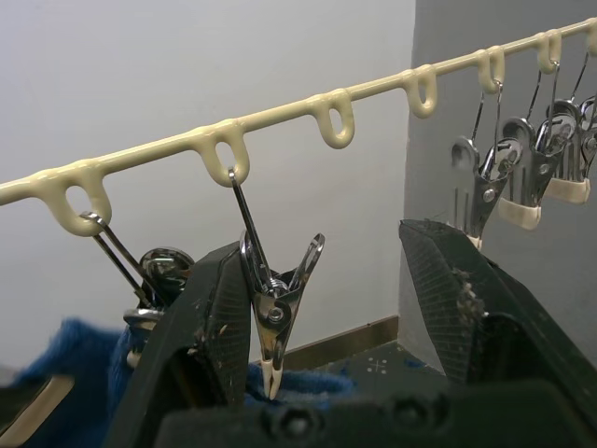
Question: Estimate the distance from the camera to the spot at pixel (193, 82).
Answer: It's about 55.3 cm away.

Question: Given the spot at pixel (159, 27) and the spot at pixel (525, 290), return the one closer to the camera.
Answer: The spot at pixel (525, 290) is in front.

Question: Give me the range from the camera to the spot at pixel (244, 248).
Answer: It's 10.2 cm away.

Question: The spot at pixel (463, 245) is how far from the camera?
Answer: Somewhere near 8.2 cm.

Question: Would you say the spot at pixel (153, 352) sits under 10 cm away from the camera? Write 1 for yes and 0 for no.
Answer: 1

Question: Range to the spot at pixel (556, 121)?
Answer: Its depth is about 16.6 cm.

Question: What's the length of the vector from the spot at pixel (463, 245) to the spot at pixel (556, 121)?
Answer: 12.8 cm or so.

